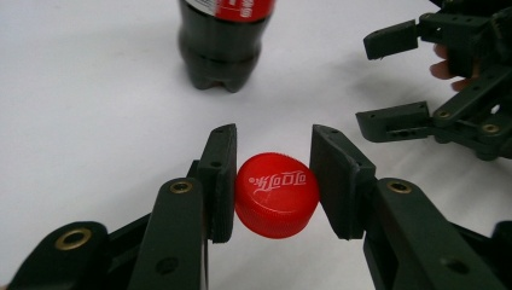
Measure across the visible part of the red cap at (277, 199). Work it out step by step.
Real size ≈ 3.2 cm
Endpoints: (277, 154), (277, 237)
Size in the image = 237 - 154 = 83 px
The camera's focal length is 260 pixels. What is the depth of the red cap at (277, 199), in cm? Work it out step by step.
Distance from the camera = focal length * real size / size in the image = 260 * 3.2 / 83 = 10.0 cm
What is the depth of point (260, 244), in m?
0.15
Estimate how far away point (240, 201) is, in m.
0.09
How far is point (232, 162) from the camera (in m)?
0.09
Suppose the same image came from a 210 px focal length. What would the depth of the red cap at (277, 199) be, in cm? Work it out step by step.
Distance from the camera = focal length * real size / size in the image = 210 * 3.2 / 83 = 8.1 cm
